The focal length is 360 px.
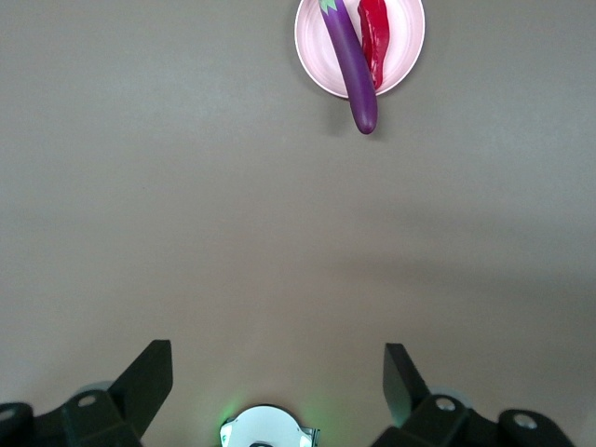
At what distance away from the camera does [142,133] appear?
62.5 centimetres

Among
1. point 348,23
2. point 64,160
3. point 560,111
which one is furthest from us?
point 64,160

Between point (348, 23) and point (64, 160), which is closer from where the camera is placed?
point (348, 23)

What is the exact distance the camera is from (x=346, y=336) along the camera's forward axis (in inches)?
27.11

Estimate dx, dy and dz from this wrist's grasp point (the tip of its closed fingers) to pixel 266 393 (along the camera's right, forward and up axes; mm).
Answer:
(-59, 561, -273)

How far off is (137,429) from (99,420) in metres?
0.037

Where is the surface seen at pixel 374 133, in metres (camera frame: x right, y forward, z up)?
(0.124, 0.606, 0.158)

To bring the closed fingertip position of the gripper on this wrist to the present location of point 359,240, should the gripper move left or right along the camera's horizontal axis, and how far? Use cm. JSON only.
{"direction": "right", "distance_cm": 11.6}

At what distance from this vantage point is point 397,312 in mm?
673

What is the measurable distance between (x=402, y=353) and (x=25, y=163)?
75.7 cm

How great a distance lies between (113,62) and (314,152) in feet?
1.213

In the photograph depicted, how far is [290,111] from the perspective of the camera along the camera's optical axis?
1.985 ft

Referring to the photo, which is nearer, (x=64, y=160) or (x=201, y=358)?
(x=64, y=160)

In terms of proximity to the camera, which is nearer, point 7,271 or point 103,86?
point 103,86

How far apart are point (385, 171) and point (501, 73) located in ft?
0.784

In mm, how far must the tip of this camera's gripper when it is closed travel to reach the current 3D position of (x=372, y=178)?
499

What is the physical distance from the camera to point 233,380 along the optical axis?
723 millimetres

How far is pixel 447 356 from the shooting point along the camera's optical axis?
68.7 cm

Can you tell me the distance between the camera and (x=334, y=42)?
1.767 ft

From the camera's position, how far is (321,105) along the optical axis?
601mm

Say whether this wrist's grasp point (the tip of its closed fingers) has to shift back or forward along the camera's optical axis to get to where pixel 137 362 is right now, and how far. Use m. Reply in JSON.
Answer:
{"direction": "back", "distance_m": 0.036}

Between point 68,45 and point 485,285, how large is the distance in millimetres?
834

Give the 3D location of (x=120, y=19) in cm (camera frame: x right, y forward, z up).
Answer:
(-29.6, 58.6, 34.2)

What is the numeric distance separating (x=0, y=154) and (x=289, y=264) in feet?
1.823

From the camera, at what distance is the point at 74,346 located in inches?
28.50

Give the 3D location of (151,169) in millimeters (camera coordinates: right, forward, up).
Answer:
(-265, 638, 102)

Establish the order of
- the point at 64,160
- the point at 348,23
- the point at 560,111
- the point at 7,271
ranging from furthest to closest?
the point at 7,271, the point at 64,160, the point at 560,111, the point at 348,23
